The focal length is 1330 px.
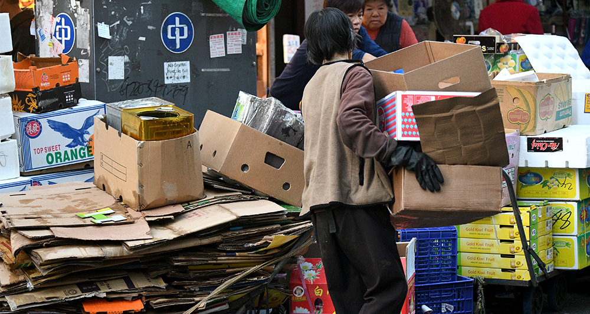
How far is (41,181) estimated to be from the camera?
8.63m

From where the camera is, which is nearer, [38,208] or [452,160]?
[452,160]

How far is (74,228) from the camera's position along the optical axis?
6395 millimetres

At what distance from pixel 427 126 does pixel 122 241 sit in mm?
1692

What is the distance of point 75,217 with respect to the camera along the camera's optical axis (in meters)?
6.69

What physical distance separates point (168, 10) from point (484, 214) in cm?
521

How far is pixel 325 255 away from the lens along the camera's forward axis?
6.12 m

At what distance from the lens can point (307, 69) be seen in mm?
8906

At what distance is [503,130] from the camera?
5617 millimetres

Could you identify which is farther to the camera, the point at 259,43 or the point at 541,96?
the point at 259,43

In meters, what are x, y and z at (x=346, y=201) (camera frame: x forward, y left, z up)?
(5.88, -0.23, -0.20)

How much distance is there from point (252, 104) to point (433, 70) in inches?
86.5

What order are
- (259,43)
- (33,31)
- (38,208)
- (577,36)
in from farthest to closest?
(577,36) → (259,43) → (33,31) → (38,208)

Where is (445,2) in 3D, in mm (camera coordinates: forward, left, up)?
(17672, -1995, 2054)

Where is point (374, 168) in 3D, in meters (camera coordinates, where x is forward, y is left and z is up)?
(5.90, -0.35, -0.05)

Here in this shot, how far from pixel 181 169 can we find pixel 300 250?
2.77 ft

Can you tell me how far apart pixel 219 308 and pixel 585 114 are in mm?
4261

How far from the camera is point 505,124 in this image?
9211 millimetres

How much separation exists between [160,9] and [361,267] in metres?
4.88

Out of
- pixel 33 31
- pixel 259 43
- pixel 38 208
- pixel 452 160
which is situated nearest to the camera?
pixel 452 160

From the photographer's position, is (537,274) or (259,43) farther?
(259,43)

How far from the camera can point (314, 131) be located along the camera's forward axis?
6195 mm

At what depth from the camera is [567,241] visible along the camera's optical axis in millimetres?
9062
